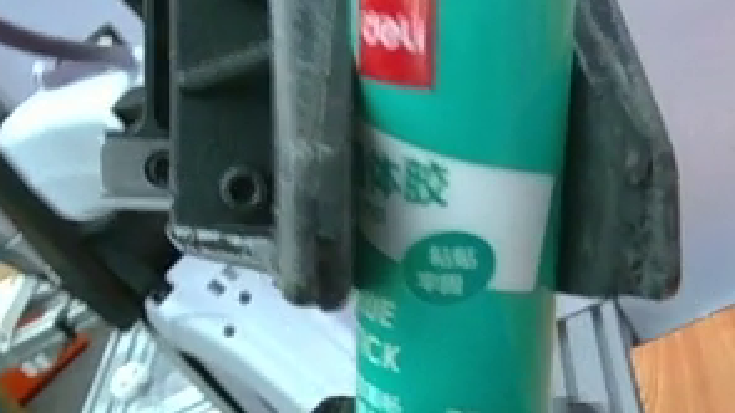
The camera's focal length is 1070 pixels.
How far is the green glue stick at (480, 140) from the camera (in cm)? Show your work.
True span: about 1.7 cm
Opposite edges: (362, 140), (564, 140)
Span in pixels = 564 - 362 = 202 px
Depth = focal length * true span / span in pixels = 1070 * 1.7 / 202 = 9.0 cm
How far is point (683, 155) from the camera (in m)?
0.75
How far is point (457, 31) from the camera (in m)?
0.09
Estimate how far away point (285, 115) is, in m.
0.09
